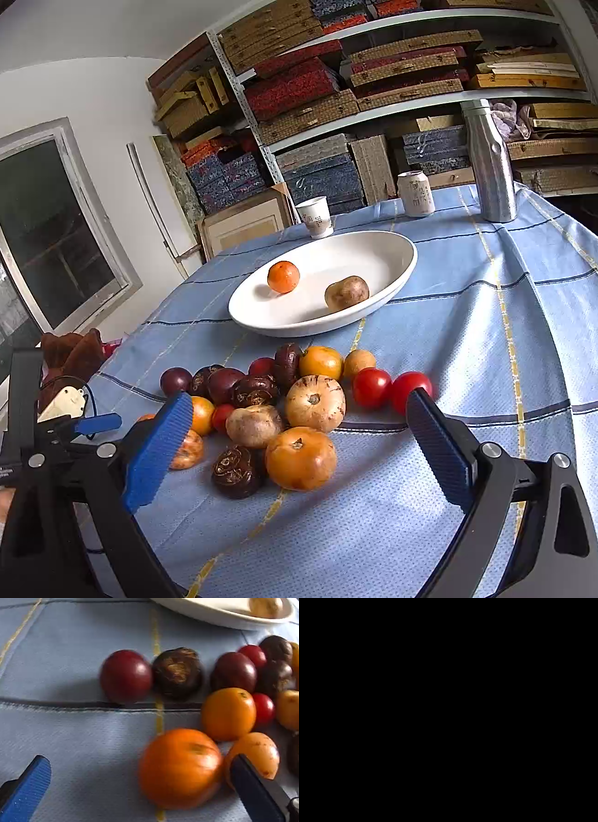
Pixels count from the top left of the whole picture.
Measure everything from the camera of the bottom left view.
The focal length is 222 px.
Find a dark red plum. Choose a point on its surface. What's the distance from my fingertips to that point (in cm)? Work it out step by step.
Where the fingertips would meet: at (139, 754), depth ≈ 13.1 cm
Dark red plum: at (126, 676), depth ≈ 14.7 cm
Ahead = object depth - fingertip depth = 14.7 - 13.1 = 1.6 cm
Right of the fingertips ≈ -0.9 cm
Down from the fingertips ≈ -4.8 cm
Straight-line distance = sqrt(ahead^2 + right^2 + down^2) = sqrt(1.6^2 + (-0.9)^2 + (-4.8)^2) = 5.1 cm
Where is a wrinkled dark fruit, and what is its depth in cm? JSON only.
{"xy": [178, 674], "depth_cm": 16.4}
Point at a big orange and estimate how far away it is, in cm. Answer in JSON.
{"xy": [180, 768], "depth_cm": 10.1}
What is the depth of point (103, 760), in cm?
13.7
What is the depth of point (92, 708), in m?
0.16
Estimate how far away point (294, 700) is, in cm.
13.9
